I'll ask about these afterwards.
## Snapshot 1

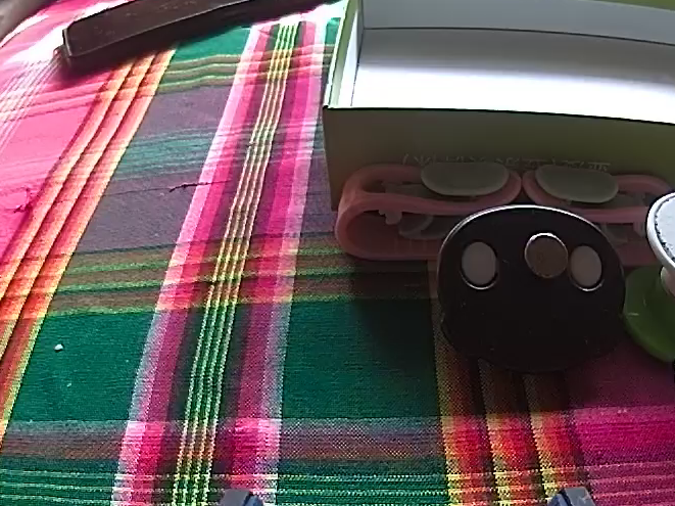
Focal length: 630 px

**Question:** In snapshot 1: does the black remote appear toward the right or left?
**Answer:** Left.

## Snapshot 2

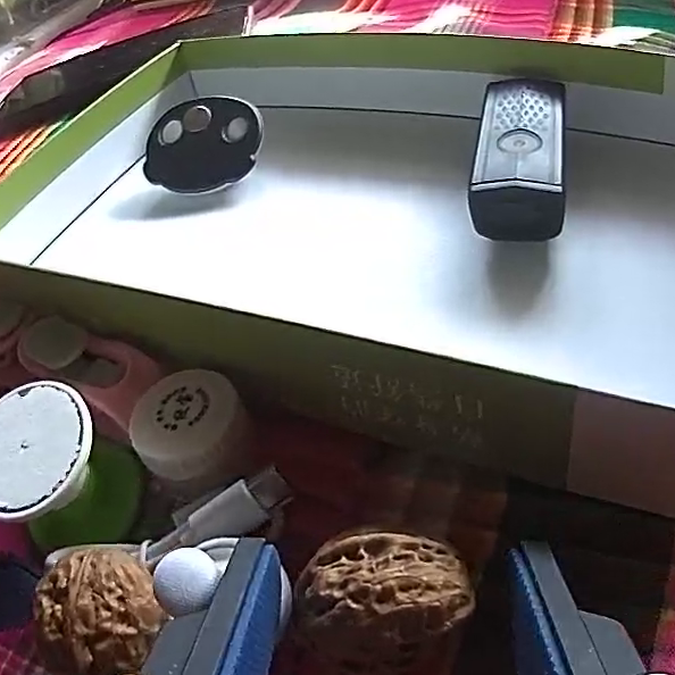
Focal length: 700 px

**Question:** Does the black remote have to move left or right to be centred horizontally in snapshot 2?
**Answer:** Left.

